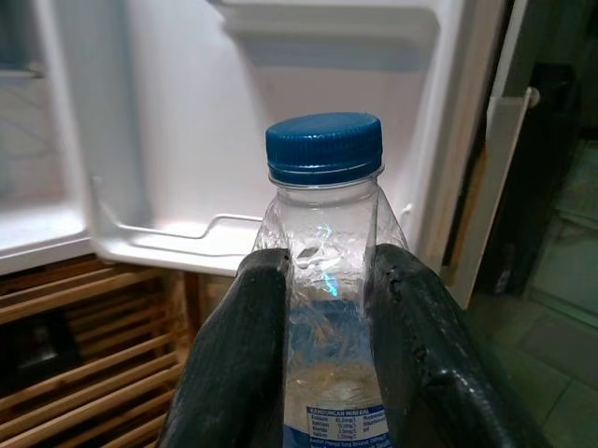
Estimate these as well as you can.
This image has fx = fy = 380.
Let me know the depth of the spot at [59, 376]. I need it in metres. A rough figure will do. 0.54 m
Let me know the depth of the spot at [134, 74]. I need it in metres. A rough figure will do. 0.35 m
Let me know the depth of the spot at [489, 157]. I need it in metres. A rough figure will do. 0.30 m
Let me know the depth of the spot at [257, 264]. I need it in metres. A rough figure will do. 0.08 m
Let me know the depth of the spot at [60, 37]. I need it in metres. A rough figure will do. 0.31 m
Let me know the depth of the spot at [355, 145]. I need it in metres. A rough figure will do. 0.09 m
